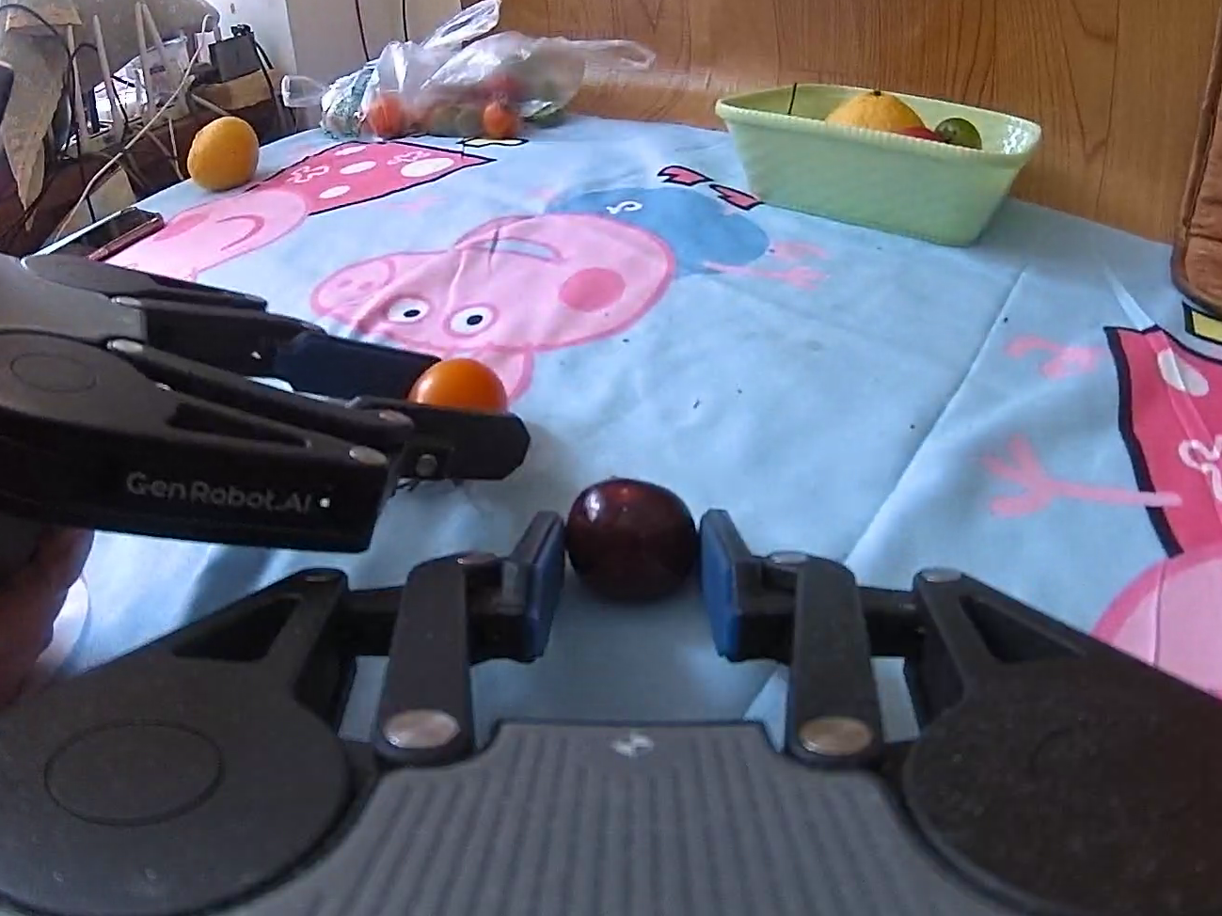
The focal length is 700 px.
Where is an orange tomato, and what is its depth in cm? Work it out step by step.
Location: (458, 381)
Opposite edges: (419, 377), (504, 390)
Apparent span = sqrt((504 - 419)^2 + (390 - 377)^2) = 86 px
Physical span ≈ 2.3 cm
Distance = focal length * physical span / apparent span = 700 * 2.3 / 86 = 18.7 cm
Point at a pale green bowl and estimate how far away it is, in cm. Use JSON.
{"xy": [887, 181], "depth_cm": 30.7}
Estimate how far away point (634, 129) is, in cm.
51.0
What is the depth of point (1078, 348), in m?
0.22
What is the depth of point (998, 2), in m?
0.37
